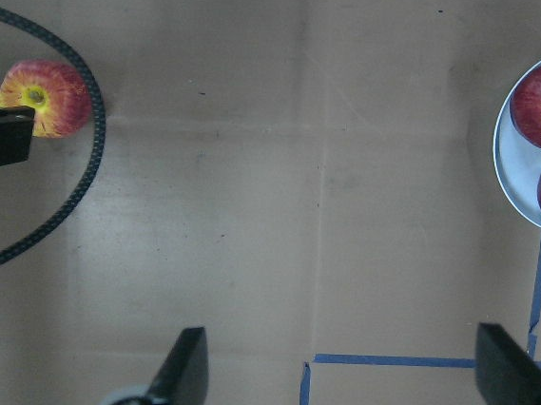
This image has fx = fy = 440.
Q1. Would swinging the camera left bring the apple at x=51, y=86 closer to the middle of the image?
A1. Yes

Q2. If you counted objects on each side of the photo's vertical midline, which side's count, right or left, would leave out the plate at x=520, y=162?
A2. Left

